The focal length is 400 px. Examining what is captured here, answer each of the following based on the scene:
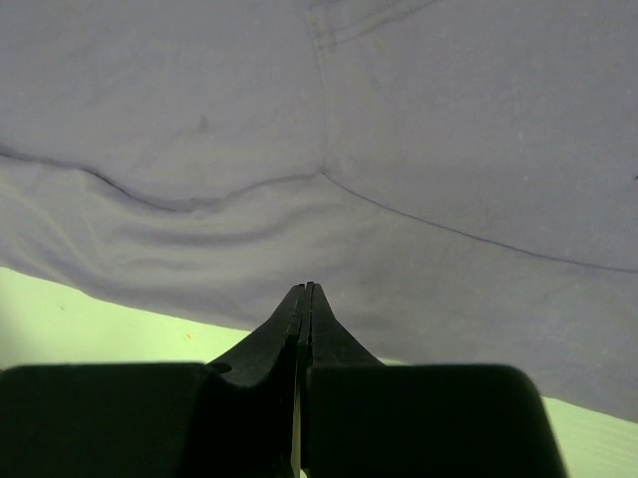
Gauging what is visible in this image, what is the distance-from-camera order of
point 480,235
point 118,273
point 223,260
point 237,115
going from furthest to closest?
point 118,273
point 223,260
point 237,115
point 480,235

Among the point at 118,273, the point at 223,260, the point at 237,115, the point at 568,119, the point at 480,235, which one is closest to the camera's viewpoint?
the point at 568,119

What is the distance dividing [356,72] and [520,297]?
15.1cm

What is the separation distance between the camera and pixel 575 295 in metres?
0.202

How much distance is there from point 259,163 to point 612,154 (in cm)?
18.8

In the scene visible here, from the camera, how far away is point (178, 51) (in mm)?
253

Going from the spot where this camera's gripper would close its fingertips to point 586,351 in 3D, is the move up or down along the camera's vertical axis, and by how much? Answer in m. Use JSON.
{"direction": "down", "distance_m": 0.039}

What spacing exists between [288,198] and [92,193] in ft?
0.627

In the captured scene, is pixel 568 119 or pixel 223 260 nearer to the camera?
pixel 568 119

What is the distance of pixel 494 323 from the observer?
224mm

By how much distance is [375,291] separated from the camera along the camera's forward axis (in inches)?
9.82

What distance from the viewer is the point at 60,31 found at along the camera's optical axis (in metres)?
0.290

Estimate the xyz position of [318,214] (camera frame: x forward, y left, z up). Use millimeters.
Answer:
(248, 2, 17)

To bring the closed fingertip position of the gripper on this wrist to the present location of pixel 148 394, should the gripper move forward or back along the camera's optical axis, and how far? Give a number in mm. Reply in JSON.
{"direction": "back", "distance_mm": 117}

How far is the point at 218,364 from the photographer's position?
3.01 inches

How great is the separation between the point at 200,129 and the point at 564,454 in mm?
305

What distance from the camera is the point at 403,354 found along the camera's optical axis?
0.256 metres

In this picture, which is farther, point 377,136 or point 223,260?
point 223,260

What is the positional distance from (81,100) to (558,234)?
341 millimetres

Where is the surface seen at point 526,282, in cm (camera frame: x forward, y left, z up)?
(21.0, -11.0, -2.2)

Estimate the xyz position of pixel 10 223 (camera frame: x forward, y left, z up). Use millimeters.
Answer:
(400, 319, 19)

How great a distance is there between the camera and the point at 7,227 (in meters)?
0.404

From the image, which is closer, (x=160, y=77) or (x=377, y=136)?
(x=377, y=136)

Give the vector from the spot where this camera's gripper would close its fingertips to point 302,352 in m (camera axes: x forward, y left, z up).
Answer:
(-0.064, -0.001, -0.005)

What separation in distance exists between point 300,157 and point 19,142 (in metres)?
0.286

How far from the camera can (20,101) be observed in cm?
33.3

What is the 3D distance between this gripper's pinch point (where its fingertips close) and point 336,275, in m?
0.109
